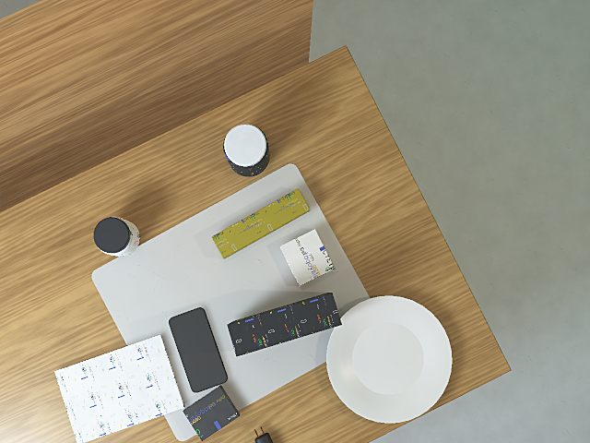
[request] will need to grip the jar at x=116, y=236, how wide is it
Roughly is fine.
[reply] ~0.1 m
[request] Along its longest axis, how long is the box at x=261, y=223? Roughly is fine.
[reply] ~0.2 m
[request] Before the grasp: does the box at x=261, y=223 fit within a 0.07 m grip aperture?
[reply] Yes
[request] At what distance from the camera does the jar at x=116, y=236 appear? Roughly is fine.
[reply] ~1.5 m
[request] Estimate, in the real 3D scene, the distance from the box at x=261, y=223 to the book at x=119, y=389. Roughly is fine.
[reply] ~0.4 m
